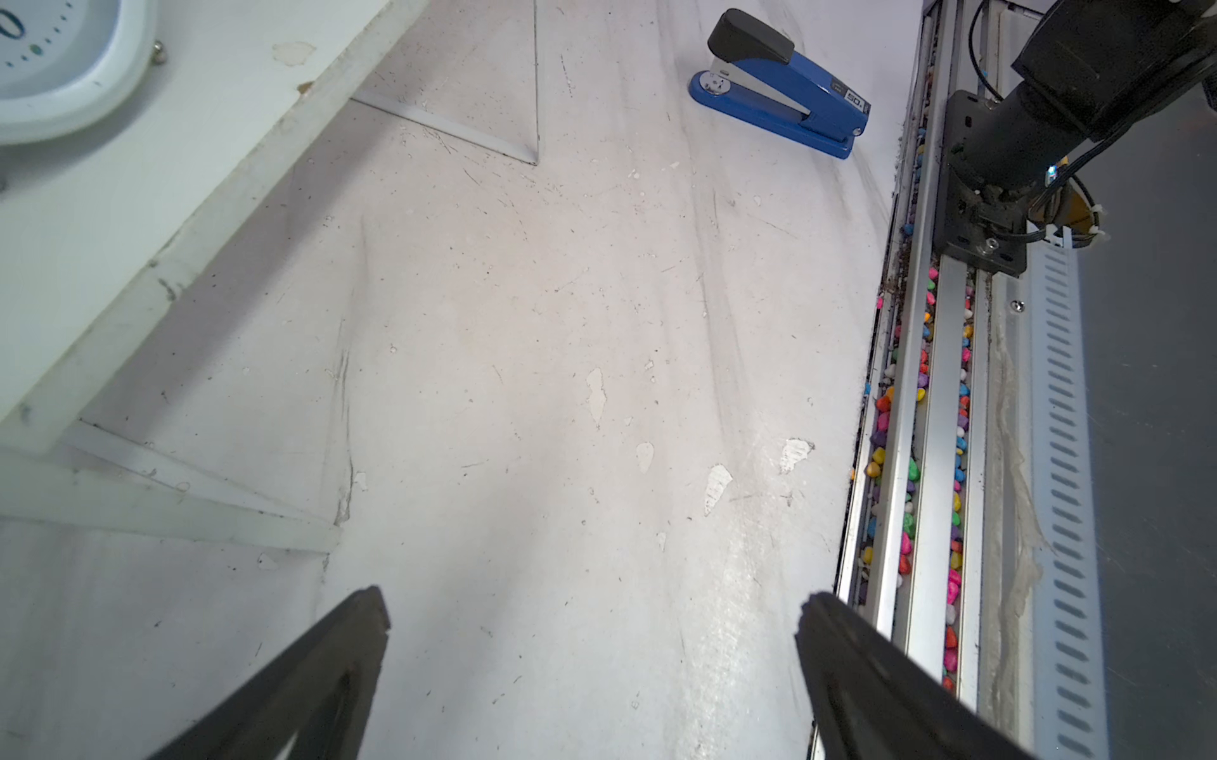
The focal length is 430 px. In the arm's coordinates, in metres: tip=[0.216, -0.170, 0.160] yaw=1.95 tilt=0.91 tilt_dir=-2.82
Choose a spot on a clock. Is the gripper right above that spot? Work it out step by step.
Clock: pixel (99, 33)
Spot straight below the gripper: (579, 598)
Gap right in the picture: about -0.120 m
Gap up in the picture: about 0.118 m
Picture right, in the arm's axes = (cos(yaw), sin(yaw)) = (cos(1.95), sin(1.95)) = (-0.370, 0.929)
Picture up, in the arm's axes = (-sin(yaw), cos(yaw)) = (-0.929, -0.370)
Move = gap right * picture right + gap up * picture up = -0.120 * (-0.370, 0.929) + 0.118 * (-0.929, -0.370) = (-0.065, -0.155) m
New position = tip + move = (0.216, -0.170) + (-0.065, -0.155) = (0.151, -0.325) m
Distance to move = sqrt((-0.065)^2 + (-0.155)^2) = 0.168 m
Lined up (within 0.02 m)? 0.168 >= 0.02, so no
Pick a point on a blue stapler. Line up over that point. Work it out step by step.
Blue stapler: pixel (762, 83)
Spot straight below the gripper: (579, 598)
Gap right in the picture: about 0.153 m
Gap up in the picture: about 0.373 m
Picture right, in the arm's axes = (cos(yaw), sin(yaw)) = (cos(1.95), sin(1.95)) = (-0.370, 0.929)
Picture up, in the arm's axes = (-sin(yaw), cos(yaw)) = (-0.929, -0.370)
Move = gap right * picture right + gap up * picture up = 0.153 * (-0.370, 0.929) + 0.373 * (-0.929, -0.370) = (-0.403, 0.004) m
New position = tip + move = (0.216, -0.170) + (-0.403, 0.004) = (-0.187, -0.166) m
Distance to move = sqrt((-0.403)^2 + 0.004^2) = 0.403 m
Already lined up (within 0.02 m)? 0.403 >= 0.02, so no
